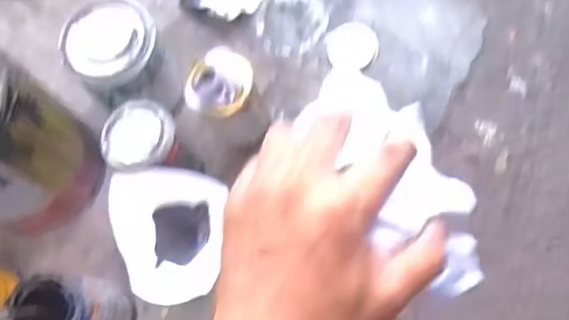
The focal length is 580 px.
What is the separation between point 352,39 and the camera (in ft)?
2.481

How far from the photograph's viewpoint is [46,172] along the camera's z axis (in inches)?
25.31

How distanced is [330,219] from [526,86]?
54.4 centimetres

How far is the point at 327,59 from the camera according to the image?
75.7cm

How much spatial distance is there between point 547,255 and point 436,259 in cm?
43.4

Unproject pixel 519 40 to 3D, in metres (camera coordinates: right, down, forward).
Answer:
(0.308, -0.158, 0.737)

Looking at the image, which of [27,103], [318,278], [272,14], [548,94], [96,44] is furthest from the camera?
[272,14]

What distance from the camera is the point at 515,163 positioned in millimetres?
700

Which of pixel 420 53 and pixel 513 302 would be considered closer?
pixel 513 302

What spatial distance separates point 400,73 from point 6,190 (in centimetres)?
46.5

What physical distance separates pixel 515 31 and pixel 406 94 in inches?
6.84

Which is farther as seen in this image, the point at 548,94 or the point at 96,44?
the point at 548,94

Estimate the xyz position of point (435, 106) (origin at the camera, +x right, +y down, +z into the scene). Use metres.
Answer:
(0.191, -0.067, 0.717)

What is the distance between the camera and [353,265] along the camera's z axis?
281 mm

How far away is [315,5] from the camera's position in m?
0.791

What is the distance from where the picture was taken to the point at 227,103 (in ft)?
2.032

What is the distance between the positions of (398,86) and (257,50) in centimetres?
19.4

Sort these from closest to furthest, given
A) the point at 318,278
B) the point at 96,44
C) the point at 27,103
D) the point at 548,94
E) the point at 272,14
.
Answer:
the point at 318,278
the point at 27,103
the point at 96,44
the point at 548,94
the point at 272,14

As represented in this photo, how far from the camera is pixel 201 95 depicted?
62.0 cm

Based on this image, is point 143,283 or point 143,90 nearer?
point 143,283

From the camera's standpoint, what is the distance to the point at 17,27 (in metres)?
0.828

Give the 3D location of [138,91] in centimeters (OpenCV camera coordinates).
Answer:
(-15.7, -7.5, 66.1)

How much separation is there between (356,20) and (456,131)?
0.660ft
